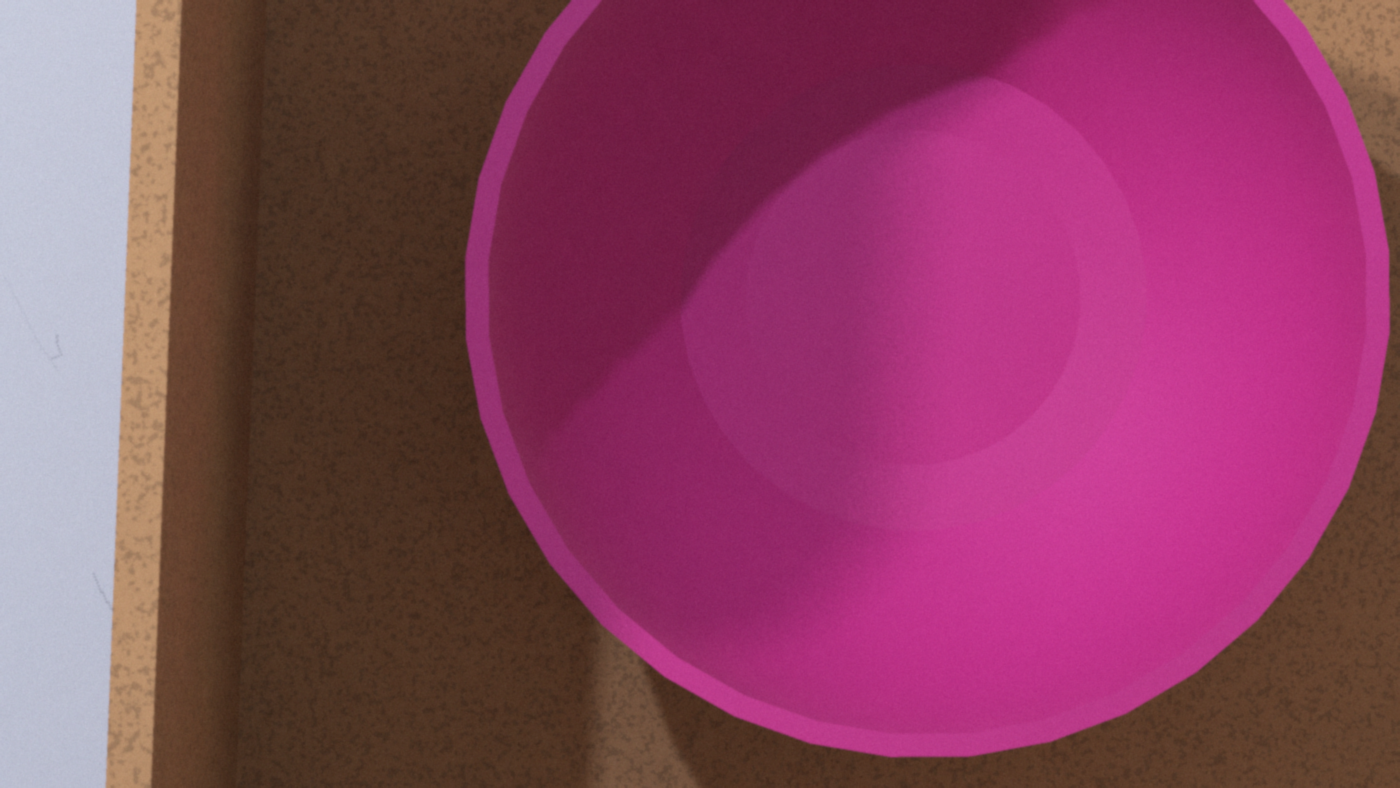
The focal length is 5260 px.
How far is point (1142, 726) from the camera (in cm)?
73.1
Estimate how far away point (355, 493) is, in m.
0.73
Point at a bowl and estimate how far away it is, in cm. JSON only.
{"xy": [927, 345], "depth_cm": 72.7}
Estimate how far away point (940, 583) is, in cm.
71.9
